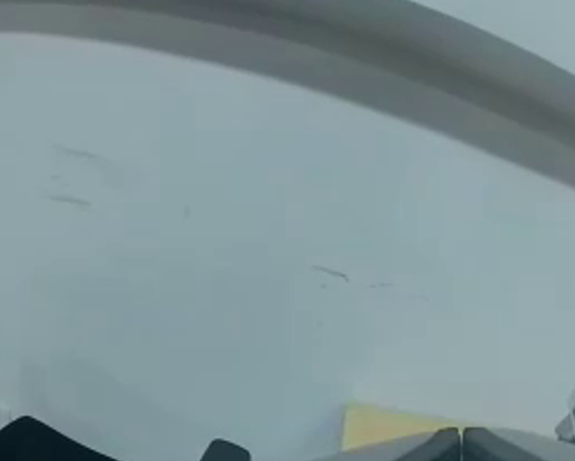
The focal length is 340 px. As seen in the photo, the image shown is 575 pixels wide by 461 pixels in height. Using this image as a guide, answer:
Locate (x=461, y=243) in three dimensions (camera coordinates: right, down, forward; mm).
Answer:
(338, 22, 616)

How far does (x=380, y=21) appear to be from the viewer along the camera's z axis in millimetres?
617

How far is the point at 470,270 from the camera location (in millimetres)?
607

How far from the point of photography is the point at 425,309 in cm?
61.7

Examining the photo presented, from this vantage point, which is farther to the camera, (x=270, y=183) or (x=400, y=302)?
(x=270, y=183)

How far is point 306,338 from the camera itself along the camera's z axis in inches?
25.75

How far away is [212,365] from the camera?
68.3 cm

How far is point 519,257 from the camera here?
589 millimetres

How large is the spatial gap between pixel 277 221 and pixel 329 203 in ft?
0.340

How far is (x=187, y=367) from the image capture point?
2.270 ft

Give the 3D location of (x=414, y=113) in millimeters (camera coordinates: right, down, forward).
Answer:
(242, -249, 661)

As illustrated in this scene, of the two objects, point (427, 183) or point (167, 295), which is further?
point (167, 295)

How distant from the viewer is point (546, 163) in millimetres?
599

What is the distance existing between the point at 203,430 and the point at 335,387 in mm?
291

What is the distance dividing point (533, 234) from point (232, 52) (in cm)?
75.6

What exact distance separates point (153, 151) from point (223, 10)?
33.8 centimetres

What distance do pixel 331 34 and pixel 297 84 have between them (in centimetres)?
13.5

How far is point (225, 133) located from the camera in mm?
722

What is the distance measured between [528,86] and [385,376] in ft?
2.237

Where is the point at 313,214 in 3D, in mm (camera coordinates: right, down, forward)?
(48, -30, 674)
